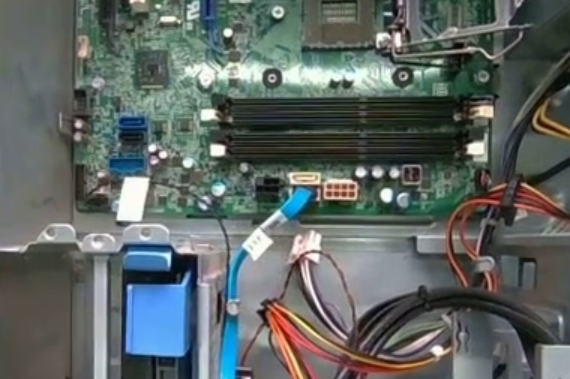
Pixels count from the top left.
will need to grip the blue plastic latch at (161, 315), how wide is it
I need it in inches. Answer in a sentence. A gripper closing on the blue plastic latch at (161, 315) needs an opening of about 1.0 inches.
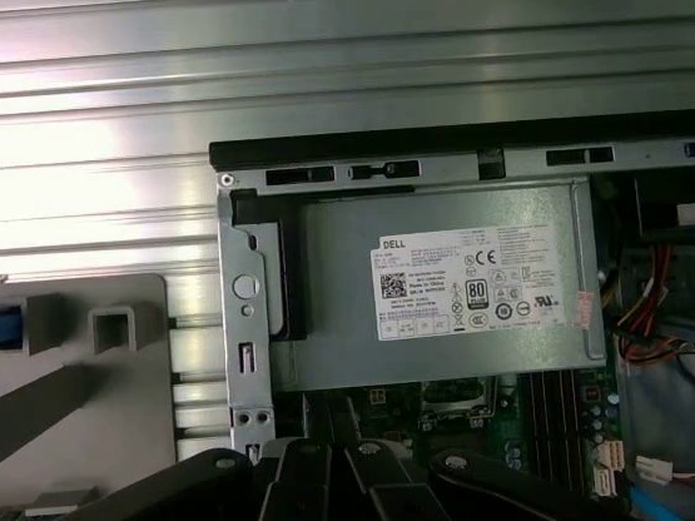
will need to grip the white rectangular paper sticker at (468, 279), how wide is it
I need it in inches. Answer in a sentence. A gripper closing on the white rectangular paper sticker at (468, 279) needs an opening of about 1.7 inches.
